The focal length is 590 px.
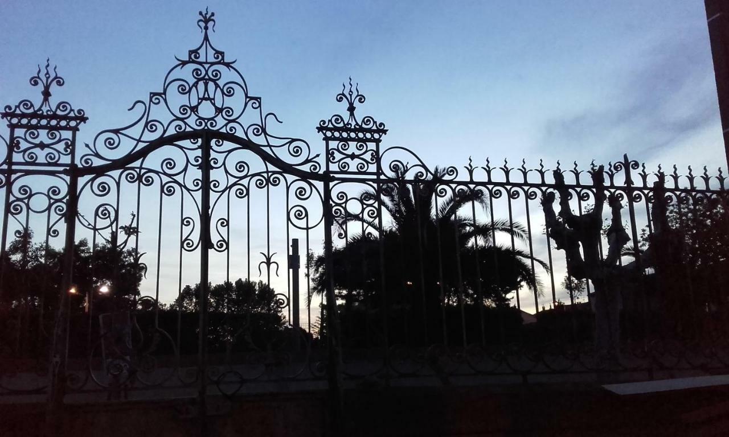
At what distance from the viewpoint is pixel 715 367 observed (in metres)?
5.54

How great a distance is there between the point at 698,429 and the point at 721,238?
9.42 ft

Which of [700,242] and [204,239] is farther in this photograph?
[700,242]

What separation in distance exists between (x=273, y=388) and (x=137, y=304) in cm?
144

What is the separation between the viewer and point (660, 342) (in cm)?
543

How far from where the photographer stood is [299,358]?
16.6 feet

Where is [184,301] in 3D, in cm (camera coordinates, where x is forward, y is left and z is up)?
(816, 250, -116)

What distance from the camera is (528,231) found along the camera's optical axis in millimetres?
5348

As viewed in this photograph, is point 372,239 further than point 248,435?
Yes

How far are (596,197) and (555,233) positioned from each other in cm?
56

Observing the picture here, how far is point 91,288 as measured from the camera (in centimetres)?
482

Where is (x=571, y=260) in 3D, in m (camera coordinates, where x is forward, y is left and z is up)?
(5.72, -2.02, -0.41)

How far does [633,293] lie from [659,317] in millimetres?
354

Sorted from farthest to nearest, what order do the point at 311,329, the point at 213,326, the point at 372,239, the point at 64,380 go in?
the point at 372,239, the point at 213,326, the point at 311,329, the point at 64,380

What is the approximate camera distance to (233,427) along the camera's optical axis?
181 inches

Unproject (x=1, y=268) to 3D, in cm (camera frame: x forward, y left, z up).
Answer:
(482, 298, -41)

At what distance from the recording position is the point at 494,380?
17.9 ft

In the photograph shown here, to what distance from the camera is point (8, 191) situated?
4926 mm

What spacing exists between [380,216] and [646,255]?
2926mm

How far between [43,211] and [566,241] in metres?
4.75

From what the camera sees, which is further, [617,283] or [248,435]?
[617,283]

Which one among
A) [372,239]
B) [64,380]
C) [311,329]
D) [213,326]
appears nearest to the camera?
[64,380]

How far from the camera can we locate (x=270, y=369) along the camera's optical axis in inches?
190
